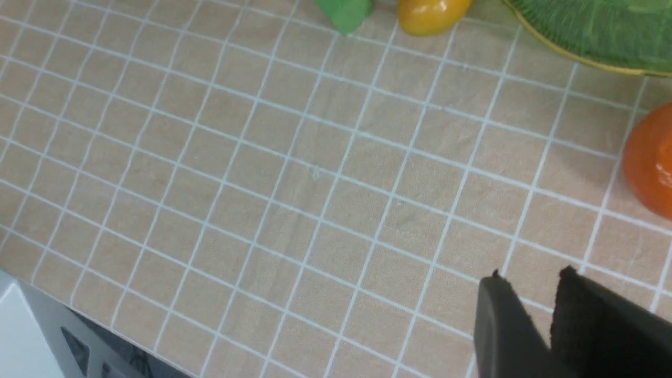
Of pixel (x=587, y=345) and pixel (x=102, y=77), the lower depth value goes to pixel (x=587, y=345).
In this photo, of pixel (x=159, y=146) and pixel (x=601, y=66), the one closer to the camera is pixel (x=601, y=66).
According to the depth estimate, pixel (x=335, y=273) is 380 millimetres from the camera.
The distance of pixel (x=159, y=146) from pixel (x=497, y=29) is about 311 millimetres.
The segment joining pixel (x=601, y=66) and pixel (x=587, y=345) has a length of 290 millimetres.
